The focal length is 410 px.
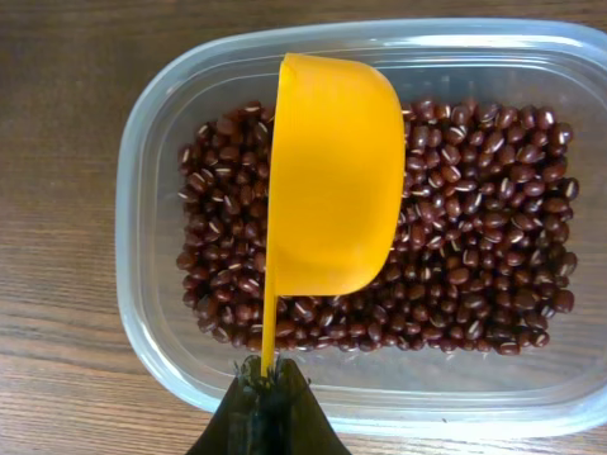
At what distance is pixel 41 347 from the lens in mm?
202

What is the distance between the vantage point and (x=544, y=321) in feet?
0.49

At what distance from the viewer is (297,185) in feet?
0.32

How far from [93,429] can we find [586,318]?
9.34 inches

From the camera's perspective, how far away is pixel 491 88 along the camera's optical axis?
0.14 metres

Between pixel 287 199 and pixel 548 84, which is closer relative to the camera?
pixel 287 199

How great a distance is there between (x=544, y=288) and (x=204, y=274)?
121 millimetres

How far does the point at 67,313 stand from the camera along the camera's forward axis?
7.93 inches

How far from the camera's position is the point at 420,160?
0.507 ft

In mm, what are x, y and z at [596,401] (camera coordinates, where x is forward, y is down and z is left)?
(117, 47, -80)

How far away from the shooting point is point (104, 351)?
200 mm

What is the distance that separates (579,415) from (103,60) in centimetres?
24.1

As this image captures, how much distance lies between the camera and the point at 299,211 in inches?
3.84

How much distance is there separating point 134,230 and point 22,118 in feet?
0.45

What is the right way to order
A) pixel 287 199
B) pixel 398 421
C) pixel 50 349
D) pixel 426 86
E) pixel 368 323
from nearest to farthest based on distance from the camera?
pixel 287 199 → pixel 398 421 → pixel 426 86 → pixel 368 323 → pixel 50 349

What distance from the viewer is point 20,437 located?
0.20m

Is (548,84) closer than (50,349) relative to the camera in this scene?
Yes

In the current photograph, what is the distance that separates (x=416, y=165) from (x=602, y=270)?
0.10 metres

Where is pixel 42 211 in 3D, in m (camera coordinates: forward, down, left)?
(0.203, -0.009, 0.135)

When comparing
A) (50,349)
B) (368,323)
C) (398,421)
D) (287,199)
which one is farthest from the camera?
(50,349)

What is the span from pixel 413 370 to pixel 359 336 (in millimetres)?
23

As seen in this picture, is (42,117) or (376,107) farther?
(42,117)

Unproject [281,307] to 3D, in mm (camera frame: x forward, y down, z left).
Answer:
(156, 30, 8)
